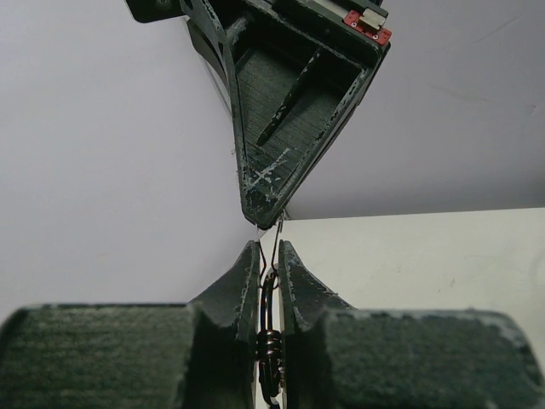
Q1. Out of the point at 285,46 and the point at 337,185, which one is the farther away?
A1. The point at 337,185.

Q2. How far is the point at 185,319 located from the point at 337,185 (cm)?
A2. 86.3 centimetres.

Q3. I'd like the distance from the camera to the point at 75,376. In cm, please.
A3. 3.0 centimetres.

Q4. closer to camera: the point at 185,319 or the point at 322,120?
A4. The point at 185,319.

Q5. The point at 148,196 or the point at 504,53, which one's closer?
A5. The point at 504,53.

Q6. Find the real distance, not the image one, between the point at 322,120 and the point at 504,53. In cm, please.
A6. 55.8 centimetres.

